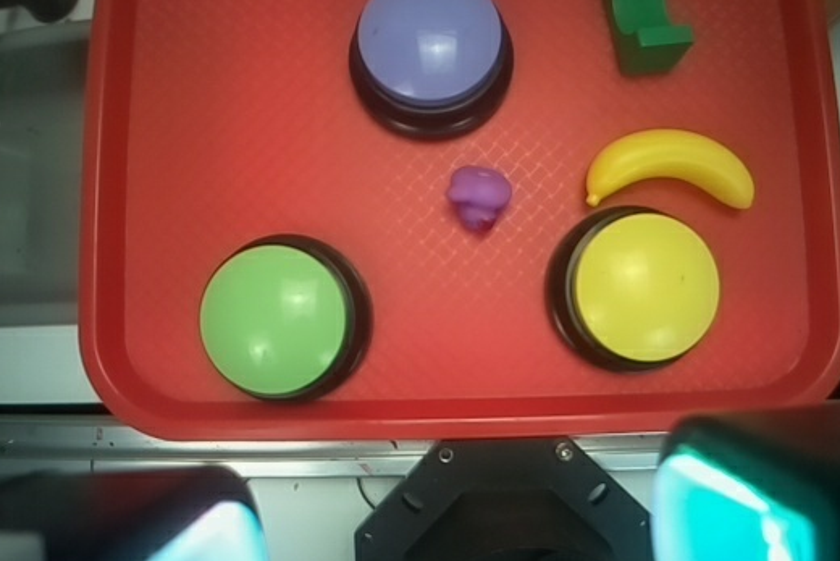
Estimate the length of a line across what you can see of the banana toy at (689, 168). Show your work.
True size ≈ 8.2 cm
Edge pixels: (590, 167), (748, 170)
Apparent size = sqrt((748 - 590)^2 + (170 - 167)^2) = 158 px
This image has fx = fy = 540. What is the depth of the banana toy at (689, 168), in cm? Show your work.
Depth = focal length * true size / apparent size = 540 * 8.2 / 158 = 28.0 cm
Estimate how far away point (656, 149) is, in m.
0.267
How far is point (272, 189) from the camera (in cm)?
28.3
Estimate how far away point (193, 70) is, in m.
0.284
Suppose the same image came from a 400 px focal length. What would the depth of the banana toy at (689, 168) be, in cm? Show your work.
Depth = focal length * true size / apparent size = 400 * 8.2 / 158 = 20.8 cm
